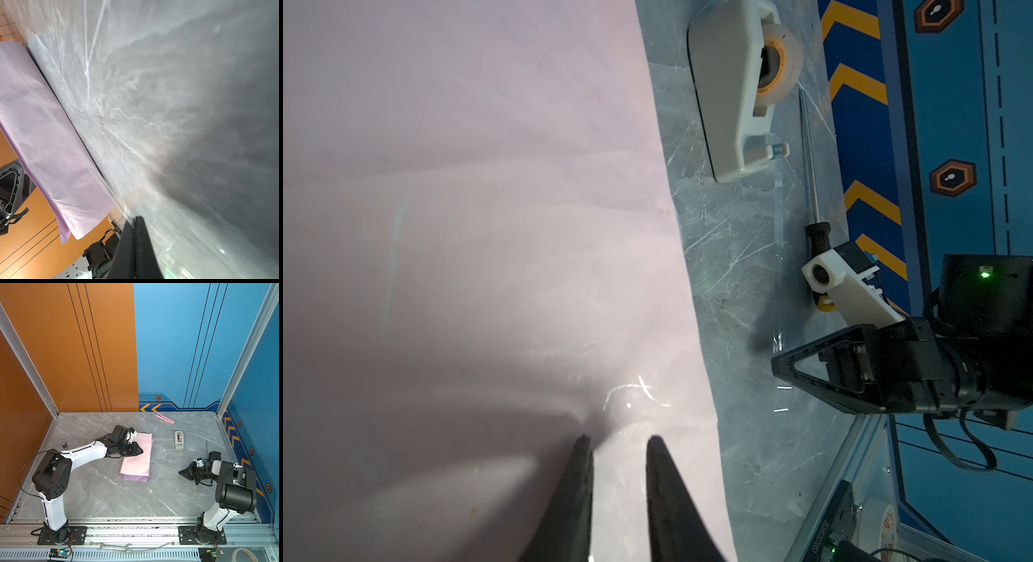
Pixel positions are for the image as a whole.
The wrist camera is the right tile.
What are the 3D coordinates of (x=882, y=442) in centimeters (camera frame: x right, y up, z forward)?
(38.7, -26.4, 60.9)

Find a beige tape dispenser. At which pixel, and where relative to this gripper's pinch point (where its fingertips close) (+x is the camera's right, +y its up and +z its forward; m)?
(736, 92), offset (0.069, 0.180, 0.146)

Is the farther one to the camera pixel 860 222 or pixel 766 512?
pixel 860 222

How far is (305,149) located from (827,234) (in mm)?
431

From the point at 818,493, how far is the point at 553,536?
461 millimetres

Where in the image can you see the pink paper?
[426, 196]

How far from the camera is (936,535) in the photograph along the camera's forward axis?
0.644m

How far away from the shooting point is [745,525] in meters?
0.302

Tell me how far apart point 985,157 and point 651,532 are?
595 mm

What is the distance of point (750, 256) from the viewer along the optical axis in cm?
31.2

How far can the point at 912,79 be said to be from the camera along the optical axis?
0.471 m

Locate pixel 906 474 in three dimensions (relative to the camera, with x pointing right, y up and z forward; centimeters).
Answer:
(44.8, -33.0, 64.4)

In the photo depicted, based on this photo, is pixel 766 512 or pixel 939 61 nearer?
pixel 766 512

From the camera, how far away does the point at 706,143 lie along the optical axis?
265 millimetres

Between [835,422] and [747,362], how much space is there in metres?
0.244

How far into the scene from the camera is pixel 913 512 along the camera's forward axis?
659mm

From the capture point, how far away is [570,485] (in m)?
0.071

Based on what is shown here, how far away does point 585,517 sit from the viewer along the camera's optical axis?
7.3 cm

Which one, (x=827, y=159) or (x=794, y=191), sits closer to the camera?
(x=794, y=191)
